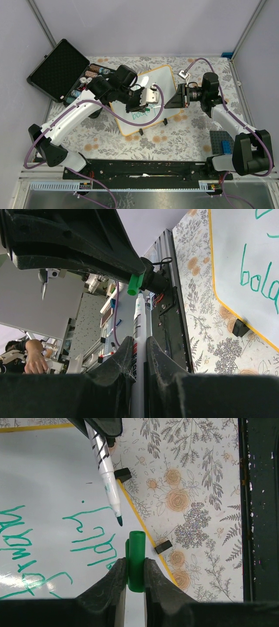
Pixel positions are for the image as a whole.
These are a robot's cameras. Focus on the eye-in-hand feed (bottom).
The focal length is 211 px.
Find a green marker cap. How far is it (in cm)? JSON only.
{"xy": [136, 557], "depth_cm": 13.9}
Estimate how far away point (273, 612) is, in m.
0.03
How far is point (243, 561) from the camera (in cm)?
37.3
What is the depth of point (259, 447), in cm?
35.1
